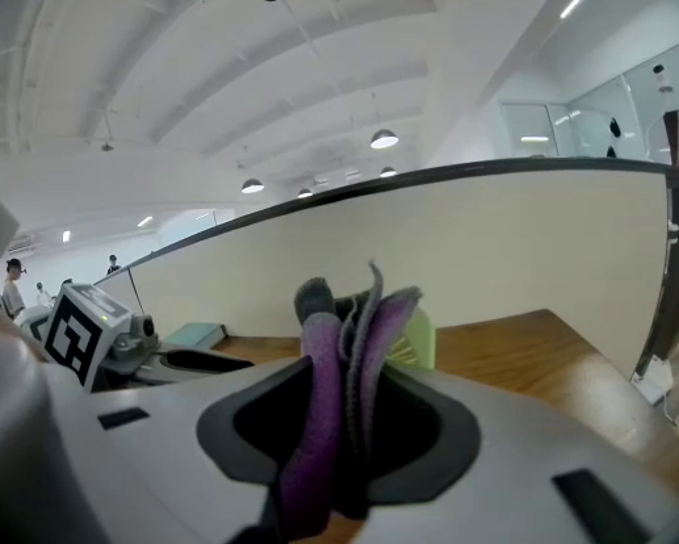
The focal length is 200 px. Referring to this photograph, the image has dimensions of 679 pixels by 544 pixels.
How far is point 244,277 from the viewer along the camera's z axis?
0.417 meters

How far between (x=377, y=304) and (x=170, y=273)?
0.680 metres

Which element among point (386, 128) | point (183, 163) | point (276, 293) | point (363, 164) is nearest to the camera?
point (276, 293)

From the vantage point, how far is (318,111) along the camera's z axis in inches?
126.87

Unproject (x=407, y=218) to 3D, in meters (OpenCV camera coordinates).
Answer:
(0.110, -0.085, 0.299)

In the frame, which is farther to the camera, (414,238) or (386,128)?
(386,128)

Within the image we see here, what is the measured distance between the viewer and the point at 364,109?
3374 millimetres

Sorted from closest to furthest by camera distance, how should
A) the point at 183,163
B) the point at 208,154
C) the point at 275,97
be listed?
the point at 275,97, the point at 183,163, the point at 208,154

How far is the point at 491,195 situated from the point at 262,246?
426mm

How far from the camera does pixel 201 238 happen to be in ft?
1.411

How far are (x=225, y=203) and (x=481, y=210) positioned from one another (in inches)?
216.55

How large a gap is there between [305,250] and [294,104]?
4.116m

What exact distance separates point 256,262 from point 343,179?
6.057 m

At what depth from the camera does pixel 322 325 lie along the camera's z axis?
100mm

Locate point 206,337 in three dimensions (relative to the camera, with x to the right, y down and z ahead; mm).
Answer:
(-334, 167, 438)

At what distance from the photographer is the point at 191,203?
3.566 m

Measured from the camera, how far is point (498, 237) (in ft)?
0.875

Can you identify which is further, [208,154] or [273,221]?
[208,154]

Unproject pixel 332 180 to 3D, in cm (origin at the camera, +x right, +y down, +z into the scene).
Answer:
(-21.7, -285.5, 579.6)

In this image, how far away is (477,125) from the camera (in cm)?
209.7

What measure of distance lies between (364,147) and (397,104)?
1.651 metres

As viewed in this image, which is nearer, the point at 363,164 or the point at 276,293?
the point at 276,293

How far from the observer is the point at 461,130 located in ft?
8.125
